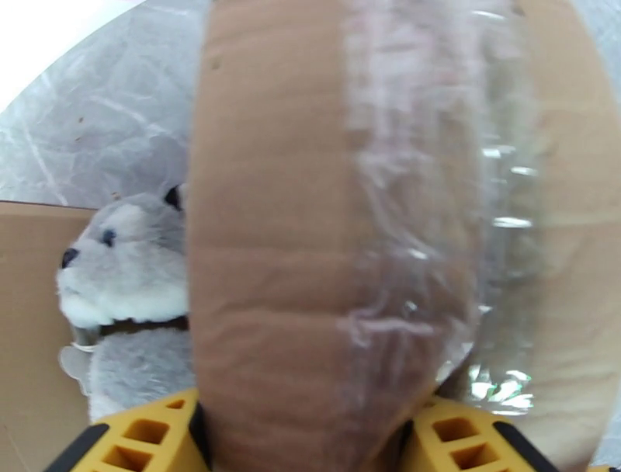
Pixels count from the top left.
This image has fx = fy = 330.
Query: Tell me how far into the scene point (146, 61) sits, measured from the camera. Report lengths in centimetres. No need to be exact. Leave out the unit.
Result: 26
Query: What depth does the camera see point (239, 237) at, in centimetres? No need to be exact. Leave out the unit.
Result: 7
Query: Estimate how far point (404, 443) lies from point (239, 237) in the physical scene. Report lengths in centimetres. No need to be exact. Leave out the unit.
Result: 7
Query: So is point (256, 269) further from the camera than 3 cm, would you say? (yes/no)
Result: Yes
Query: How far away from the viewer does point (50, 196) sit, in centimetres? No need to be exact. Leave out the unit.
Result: 29
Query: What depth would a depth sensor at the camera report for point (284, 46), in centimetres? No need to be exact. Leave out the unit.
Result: 7
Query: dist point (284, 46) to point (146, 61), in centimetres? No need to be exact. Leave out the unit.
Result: 28
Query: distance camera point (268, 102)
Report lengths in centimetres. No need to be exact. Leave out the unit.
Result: 7
